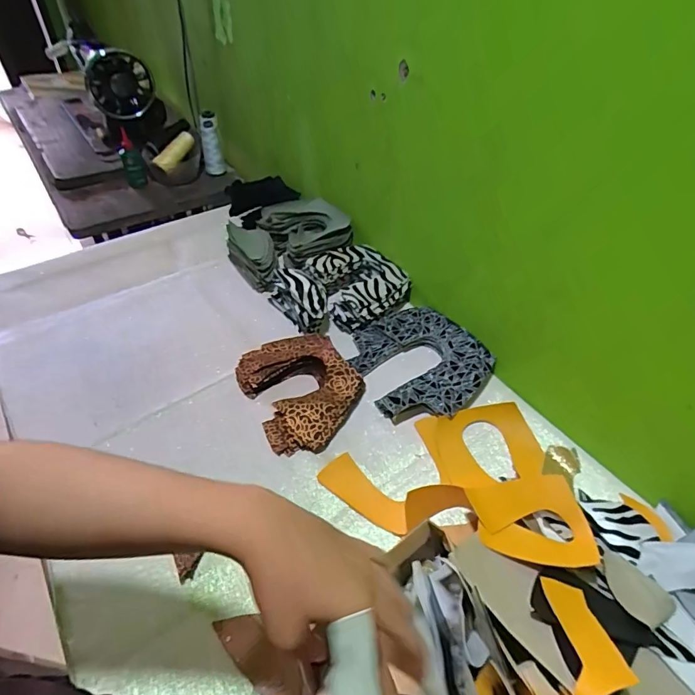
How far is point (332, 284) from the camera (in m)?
0.743
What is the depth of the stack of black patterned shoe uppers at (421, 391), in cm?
69.1
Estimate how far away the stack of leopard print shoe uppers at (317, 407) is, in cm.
64.9
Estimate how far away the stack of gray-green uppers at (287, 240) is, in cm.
86.0
